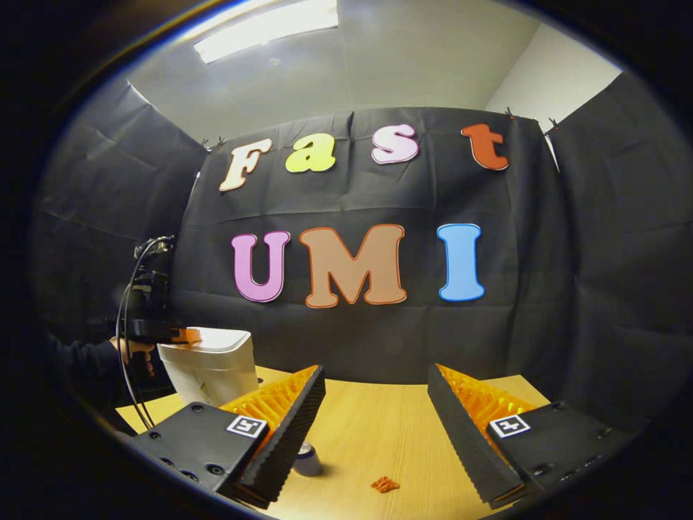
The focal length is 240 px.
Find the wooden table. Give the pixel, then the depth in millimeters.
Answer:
[372,426], 465 millimeters

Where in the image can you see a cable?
(120, 349)

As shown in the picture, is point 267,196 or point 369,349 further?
point 267,196

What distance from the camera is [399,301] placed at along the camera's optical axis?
750 mm

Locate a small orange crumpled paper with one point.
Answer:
[385, 484]

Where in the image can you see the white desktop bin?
(212, 367)

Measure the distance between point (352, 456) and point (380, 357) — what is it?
43.2cm

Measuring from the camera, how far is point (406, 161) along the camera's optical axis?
834mm

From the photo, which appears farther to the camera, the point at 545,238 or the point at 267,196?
the point at 267,196

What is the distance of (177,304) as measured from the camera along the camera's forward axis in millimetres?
1078

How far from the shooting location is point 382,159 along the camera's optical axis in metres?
0.86

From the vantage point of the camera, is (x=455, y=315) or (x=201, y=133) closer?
(x=455, y=315)

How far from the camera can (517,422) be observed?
0.164 ft

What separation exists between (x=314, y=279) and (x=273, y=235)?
27.4 centimetres

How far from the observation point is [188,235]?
3.774ft

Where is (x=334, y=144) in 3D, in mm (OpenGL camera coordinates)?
(-65, 593, -956)

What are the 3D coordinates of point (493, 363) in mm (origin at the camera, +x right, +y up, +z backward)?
(497, -392, -624)

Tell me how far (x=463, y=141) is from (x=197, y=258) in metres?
1.39

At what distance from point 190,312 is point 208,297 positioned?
19.2 centimetres

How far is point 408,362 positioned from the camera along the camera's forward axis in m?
0.71

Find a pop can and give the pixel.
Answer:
[307, 459]

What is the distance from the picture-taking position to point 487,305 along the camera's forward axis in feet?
2.17
